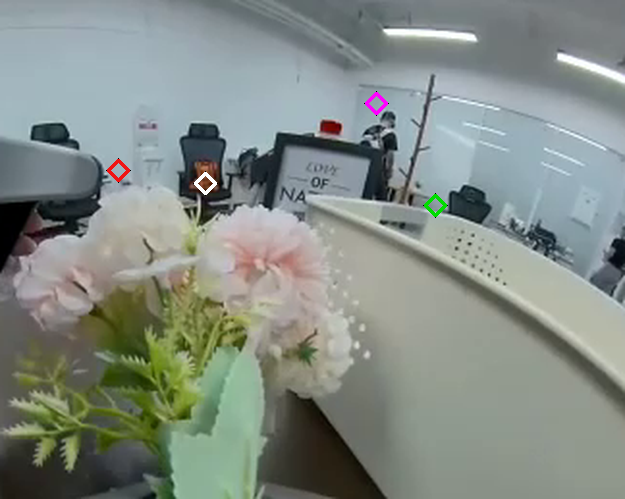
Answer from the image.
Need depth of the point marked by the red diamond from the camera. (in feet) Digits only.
9.4

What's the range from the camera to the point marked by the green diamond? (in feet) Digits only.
16.4

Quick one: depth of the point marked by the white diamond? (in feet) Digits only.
10.7

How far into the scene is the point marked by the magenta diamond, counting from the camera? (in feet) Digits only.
17.8

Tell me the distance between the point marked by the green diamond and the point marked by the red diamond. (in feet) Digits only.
15.0

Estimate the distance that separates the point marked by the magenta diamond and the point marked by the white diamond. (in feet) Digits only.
12.1

